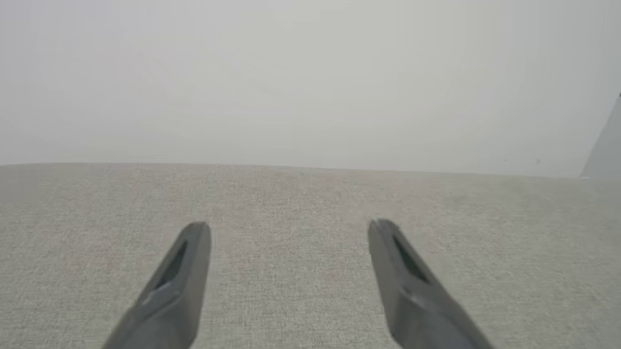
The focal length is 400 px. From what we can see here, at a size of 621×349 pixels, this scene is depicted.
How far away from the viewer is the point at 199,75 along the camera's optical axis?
567 mm

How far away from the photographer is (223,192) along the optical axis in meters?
0.406

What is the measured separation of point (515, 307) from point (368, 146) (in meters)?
0.415

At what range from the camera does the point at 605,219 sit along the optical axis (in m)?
0.430

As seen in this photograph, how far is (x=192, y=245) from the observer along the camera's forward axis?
9.4cm

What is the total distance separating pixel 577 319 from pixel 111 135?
0.592m

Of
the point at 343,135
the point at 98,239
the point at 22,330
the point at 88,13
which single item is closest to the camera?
the point at 22,330

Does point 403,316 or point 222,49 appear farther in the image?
point 222,49

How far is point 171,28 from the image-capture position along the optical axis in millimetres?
529

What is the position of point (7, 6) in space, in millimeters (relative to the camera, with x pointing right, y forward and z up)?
(-385, 475, 214)

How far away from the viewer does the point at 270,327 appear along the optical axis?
0.838ft

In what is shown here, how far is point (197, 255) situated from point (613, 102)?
34.97 inches

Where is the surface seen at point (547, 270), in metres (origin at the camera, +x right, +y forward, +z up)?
(0.195, 0.334, -0.079)

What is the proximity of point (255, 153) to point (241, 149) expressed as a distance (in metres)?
0.023

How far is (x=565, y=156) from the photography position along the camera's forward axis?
77.9cm

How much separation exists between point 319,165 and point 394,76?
0.186 metres

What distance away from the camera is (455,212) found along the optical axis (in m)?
0.405

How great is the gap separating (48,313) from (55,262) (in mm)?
54

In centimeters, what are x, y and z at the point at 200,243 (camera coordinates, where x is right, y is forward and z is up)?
(-2.7, 9.6, -1.7)

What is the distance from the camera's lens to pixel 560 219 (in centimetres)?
41.9

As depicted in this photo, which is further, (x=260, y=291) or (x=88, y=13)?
(x=88, y=13)

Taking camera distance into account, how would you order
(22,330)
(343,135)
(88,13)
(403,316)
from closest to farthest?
(403,316), (22,330), (88,13), (343,135)

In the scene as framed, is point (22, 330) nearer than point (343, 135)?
Yes
